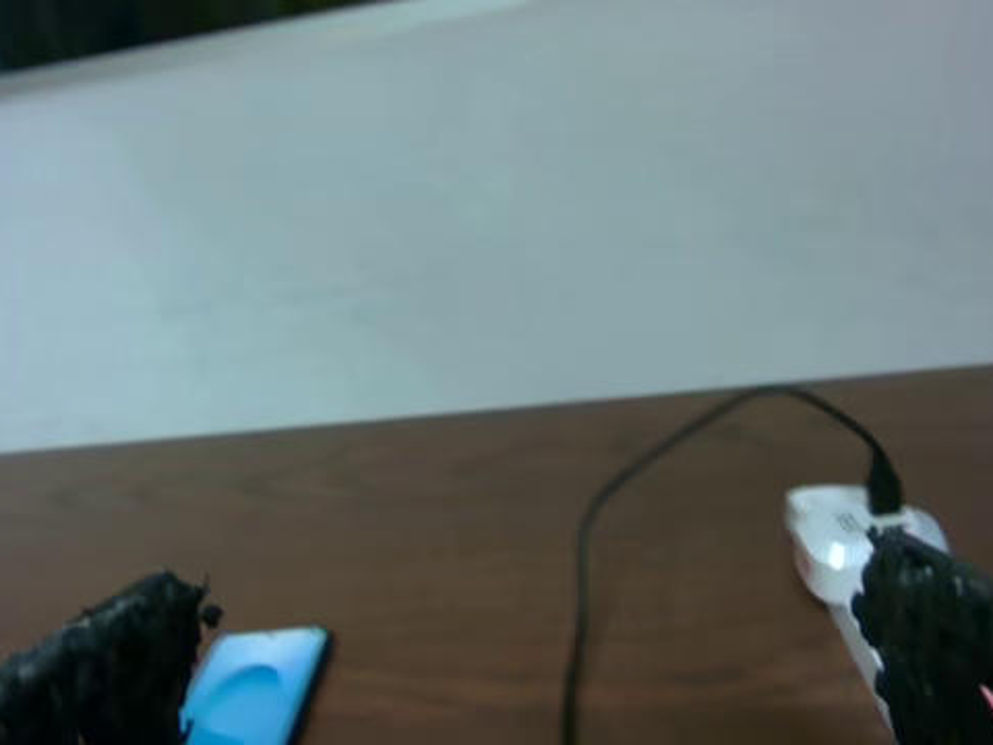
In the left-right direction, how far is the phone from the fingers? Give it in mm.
142 millimeters to the left

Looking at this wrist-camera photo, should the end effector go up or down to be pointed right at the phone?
down

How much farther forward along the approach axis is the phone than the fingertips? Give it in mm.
202 millimeters

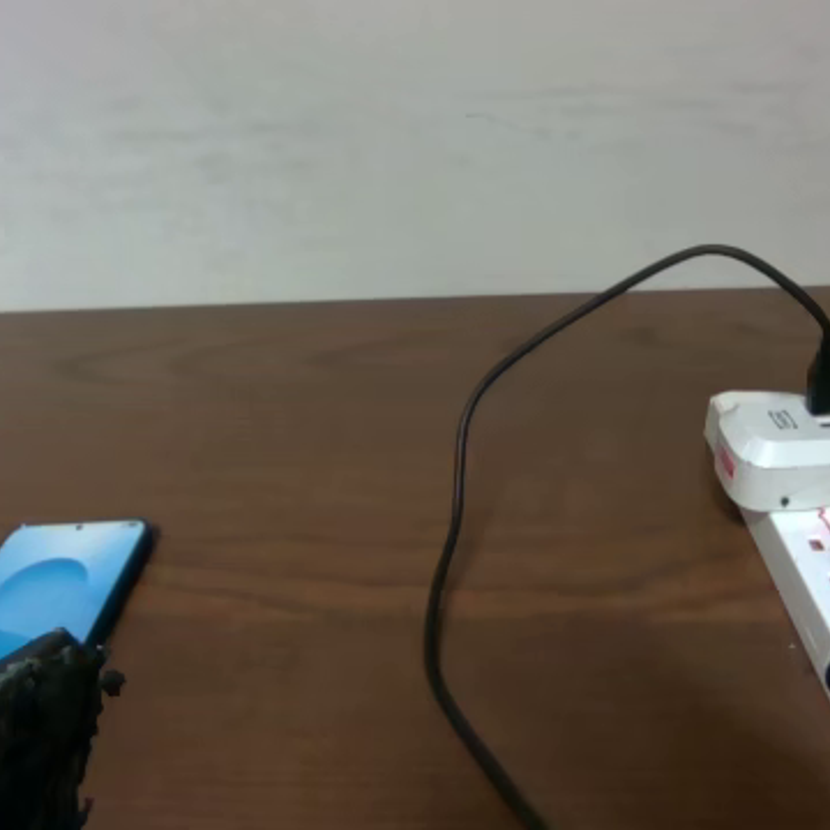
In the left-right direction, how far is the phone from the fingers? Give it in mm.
177 millimeters to the left

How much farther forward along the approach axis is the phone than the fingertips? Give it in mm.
209 millimeters

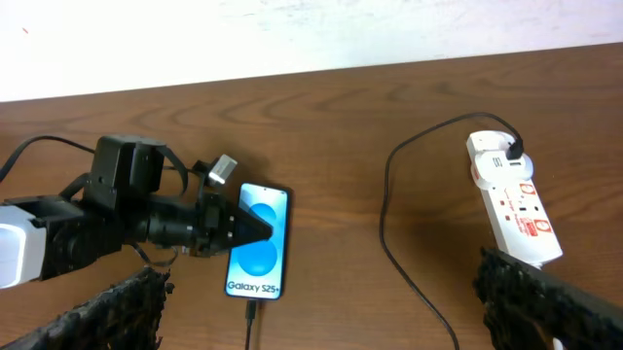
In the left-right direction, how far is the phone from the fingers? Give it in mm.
73 millimeters to the left

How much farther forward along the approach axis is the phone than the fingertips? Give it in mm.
267 millimeters

